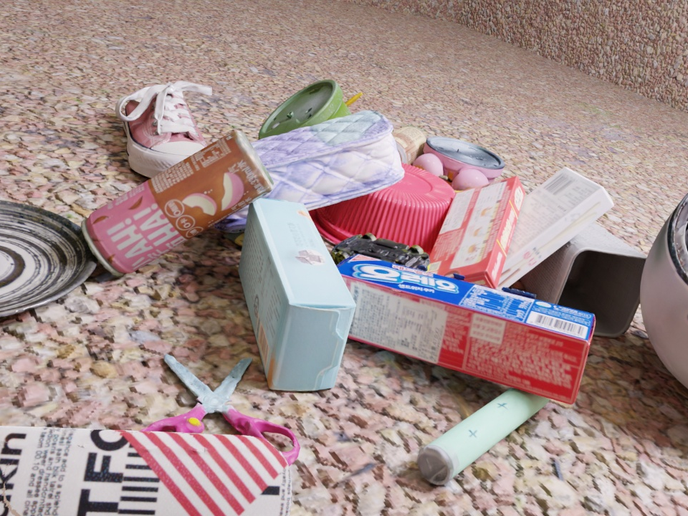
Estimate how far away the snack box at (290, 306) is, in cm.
52.1
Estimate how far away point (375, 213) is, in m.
0.716
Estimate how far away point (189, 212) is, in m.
0.506
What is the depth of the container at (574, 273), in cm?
68.4
